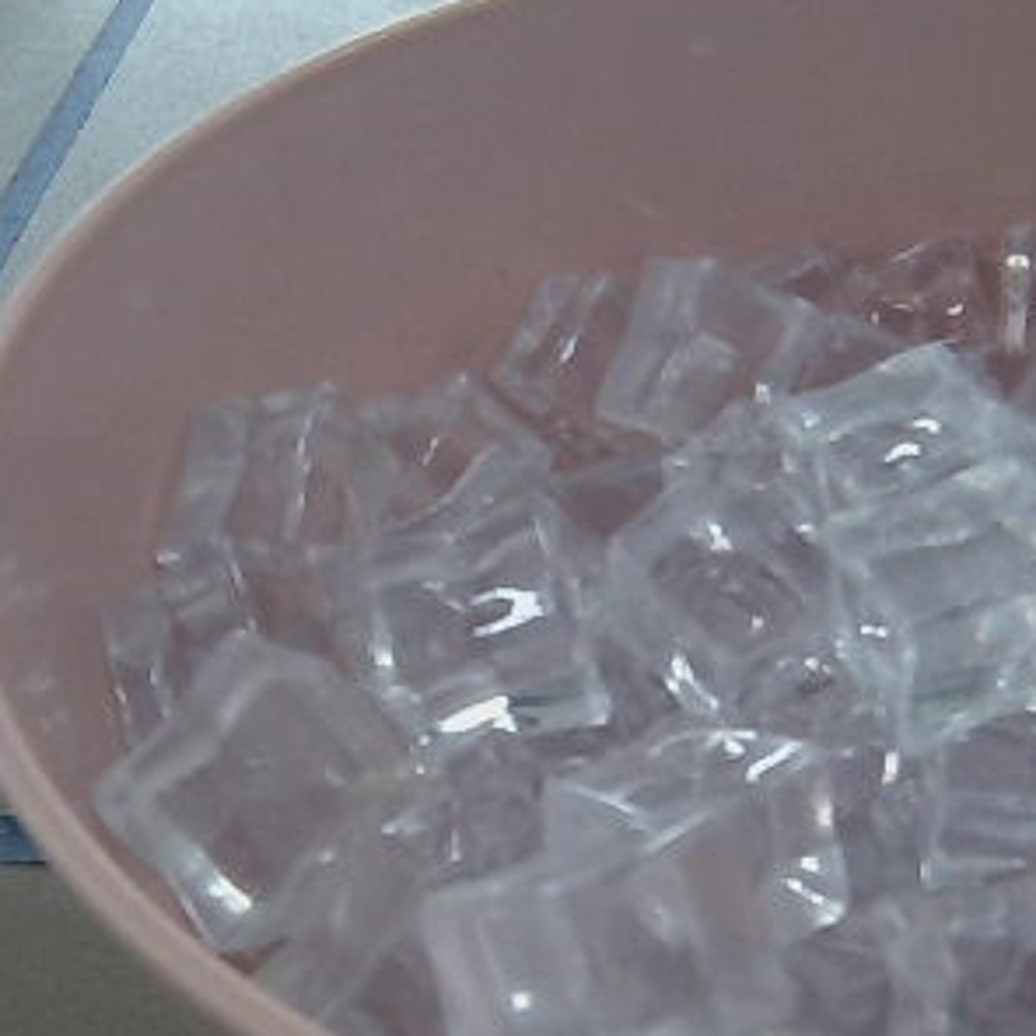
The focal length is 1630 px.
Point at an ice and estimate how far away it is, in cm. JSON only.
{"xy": [236, 799], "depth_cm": 16.3}
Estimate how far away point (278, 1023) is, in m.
0.114
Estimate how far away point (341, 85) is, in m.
0.218
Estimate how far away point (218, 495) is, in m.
0.201
